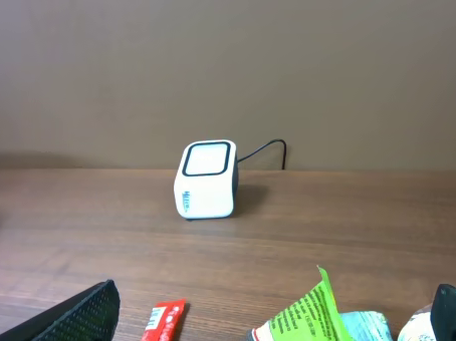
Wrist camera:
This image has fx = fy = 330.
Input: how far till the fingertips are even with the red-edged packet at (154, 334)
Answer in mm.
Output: It's 144 millimeters.
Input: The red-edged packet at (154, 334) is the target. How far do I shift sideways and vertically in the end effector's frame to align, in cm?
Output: The sideways and vertical offset from the gripper's axis to the red-edged packet at (154, 334) is 11.5 centimeters to the left and 18.8 centimeters down.
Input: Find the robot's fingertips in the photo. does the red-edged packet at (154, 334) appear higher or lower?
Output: The red-edged packet at (154, 334) is lower in the photo.
